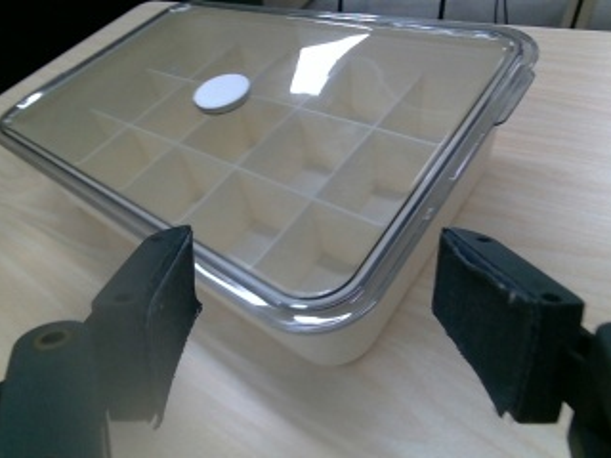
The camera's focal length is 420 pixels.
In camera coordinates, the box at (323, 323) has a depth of 142 mm.
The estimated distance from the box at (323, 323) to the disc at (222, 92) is 161 mm.
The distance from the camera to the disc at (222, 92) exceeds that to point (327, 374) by 35 mm.
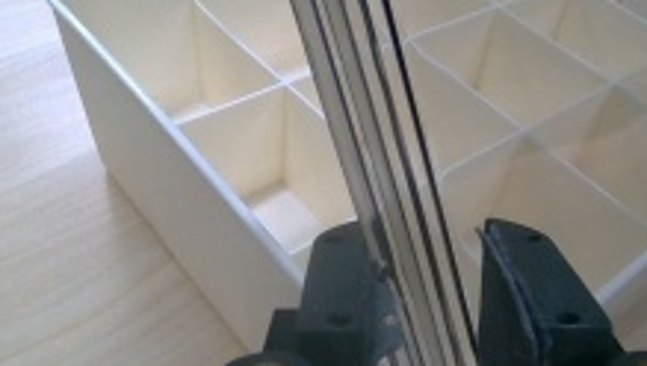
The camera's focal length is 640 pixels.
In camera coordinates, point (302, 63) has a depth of 305 mm.
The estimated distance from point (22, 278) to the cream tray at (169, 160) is 82 mm.
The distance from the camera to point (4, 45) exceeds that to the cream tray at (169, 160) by 126 mm.
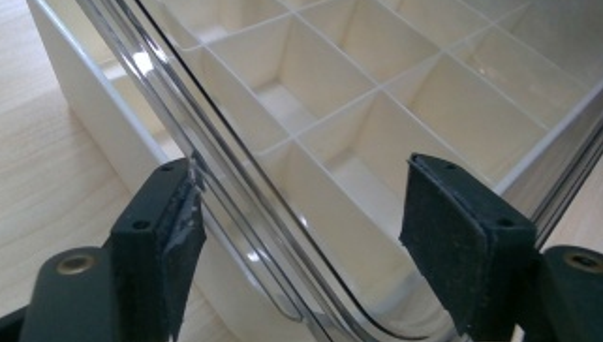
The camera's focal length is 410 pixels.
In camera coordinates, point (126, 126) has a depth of 113 mm.
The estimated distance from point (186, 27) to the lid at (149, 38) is 103 mm.
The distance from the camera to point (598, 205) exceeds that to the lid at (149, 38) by 169 mm.
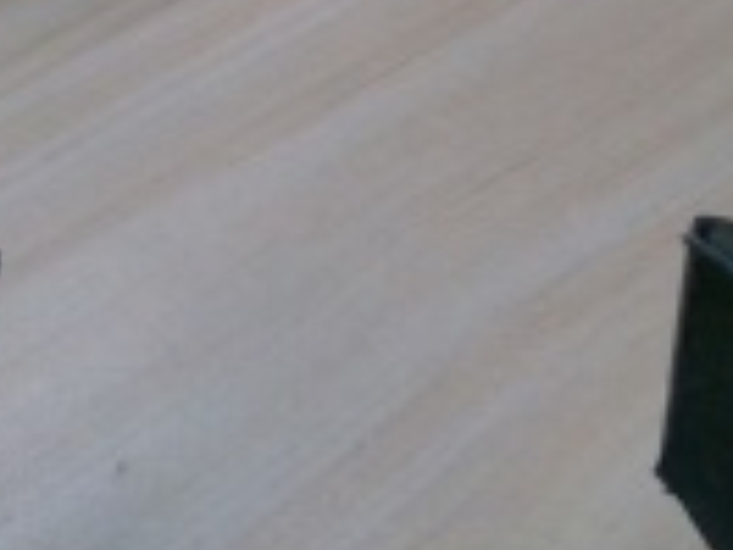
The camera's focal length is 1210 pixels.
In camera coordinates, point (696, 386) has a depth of 101 mm.
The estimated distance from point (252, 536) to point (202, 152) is 59 mm.
